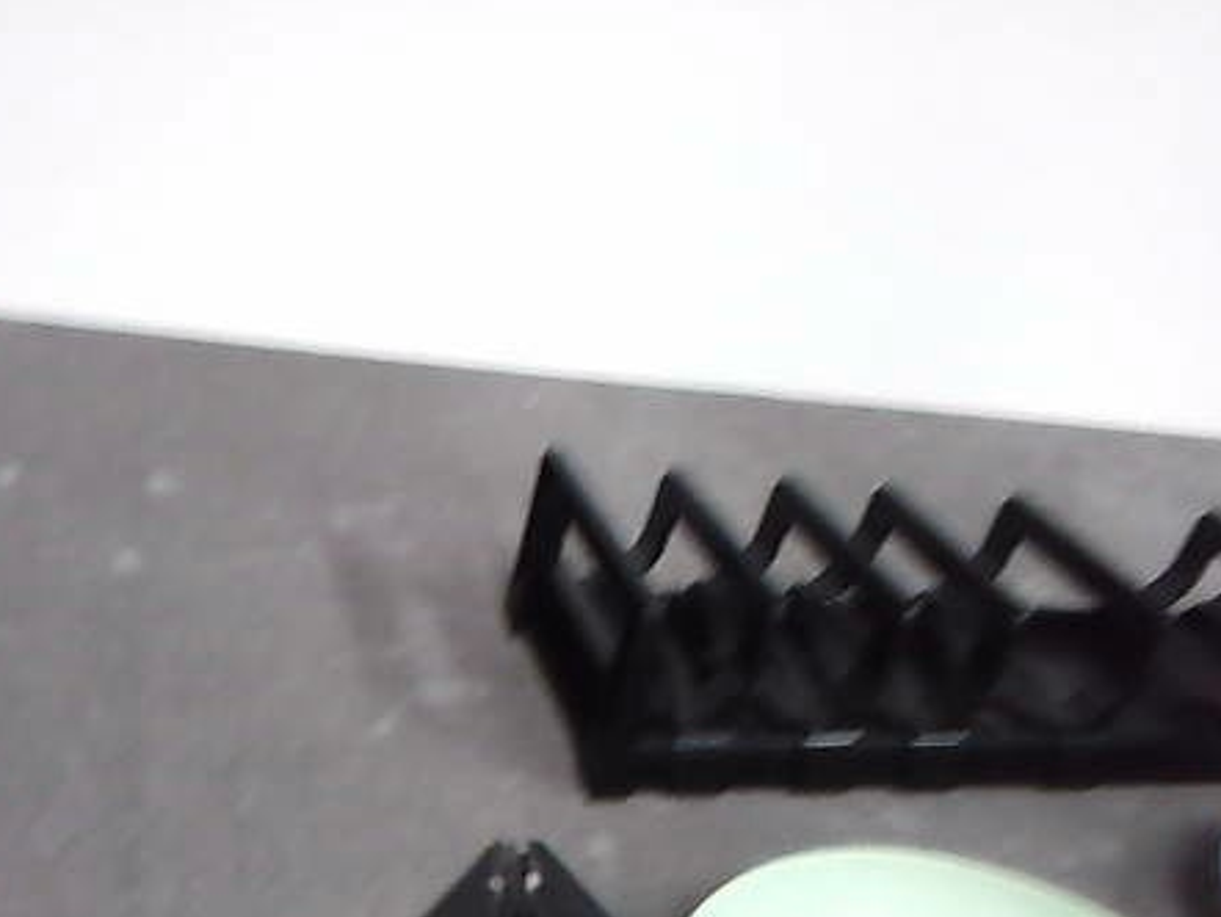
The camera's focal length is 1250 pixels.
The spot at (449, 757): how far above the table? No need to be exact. Its height is 0 mm.
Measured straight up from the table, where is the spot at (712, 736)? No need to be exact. Its height is 21 mm.
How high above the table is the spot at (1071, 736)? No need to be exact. It's 21 mm up.
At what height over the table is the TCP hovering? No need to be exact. I'd estimate 171 mm.
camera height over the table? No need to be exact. The camera is at 260 mm.
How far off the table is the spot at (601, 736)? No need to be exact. Its height is 20 mm.
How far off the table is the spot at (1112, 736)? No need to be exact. It's 22 mm up.
